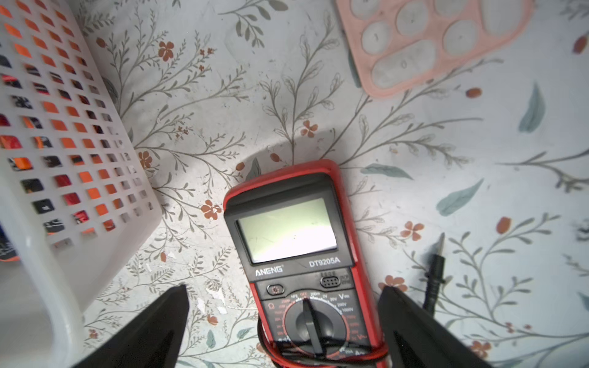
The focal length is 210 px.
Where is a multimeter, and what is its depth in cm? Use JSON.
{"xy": [289, 220], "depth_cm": 14.1}
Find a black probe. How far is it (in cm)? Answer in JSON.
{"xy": [434, 275], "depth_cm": 14.8}
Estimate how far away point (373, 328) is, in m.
0.148
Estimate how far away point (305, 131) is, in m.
0.156
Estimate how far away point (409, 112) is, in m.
0.138
